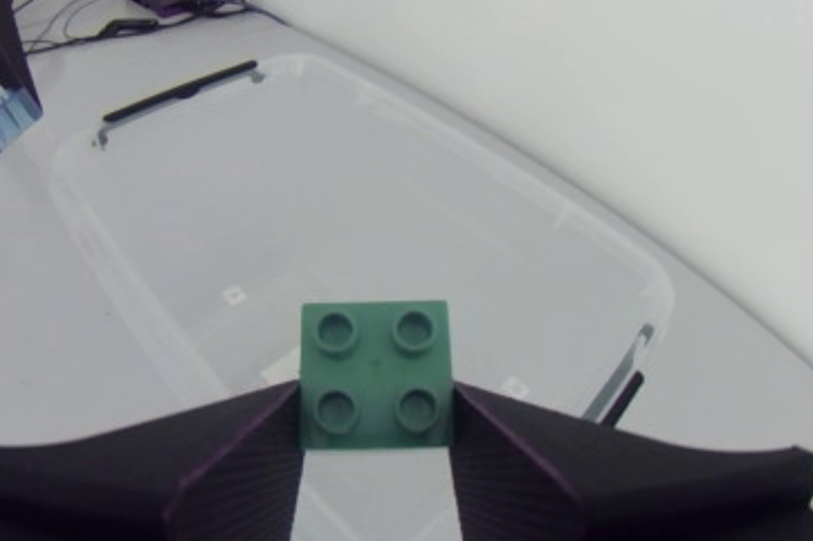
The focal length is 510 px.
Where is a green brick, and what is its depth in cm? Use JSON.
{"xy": [376, 376], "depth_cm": 10.1}
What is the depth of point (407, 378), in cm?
10.1
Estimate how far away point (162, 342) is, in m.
0.170
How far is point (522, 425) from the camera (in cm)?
6.8
